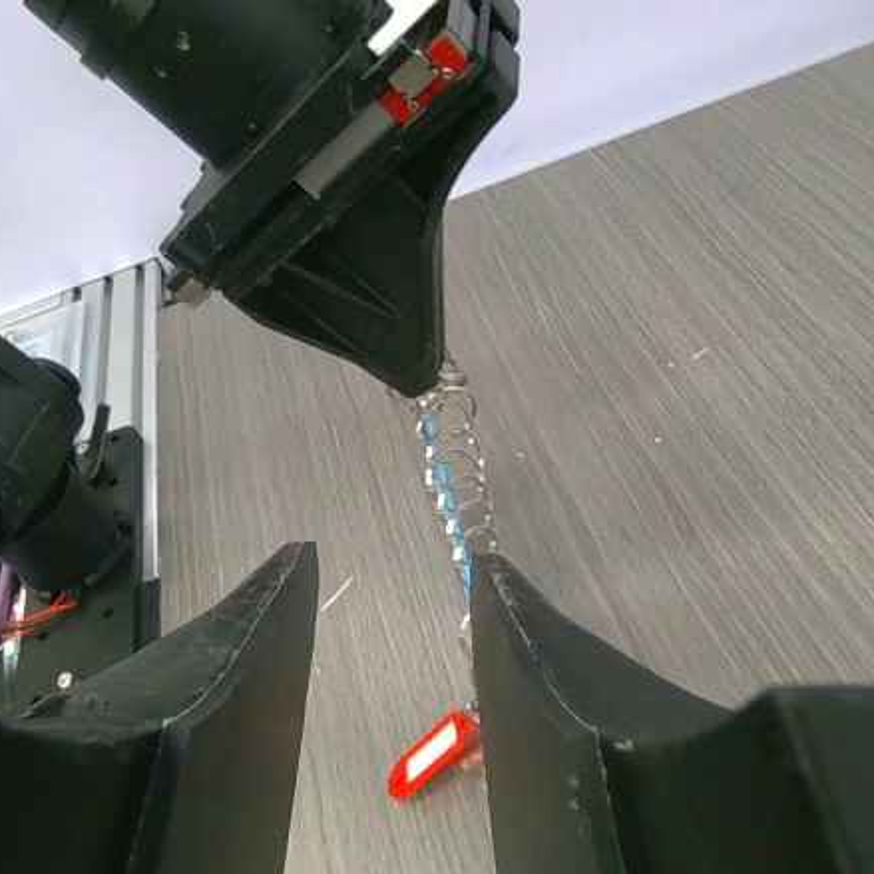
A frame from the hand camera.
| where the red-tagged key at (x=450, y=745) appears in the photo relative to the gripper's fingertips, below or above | Below. |
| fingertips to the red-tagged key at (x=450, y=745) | 195 millimetres. |
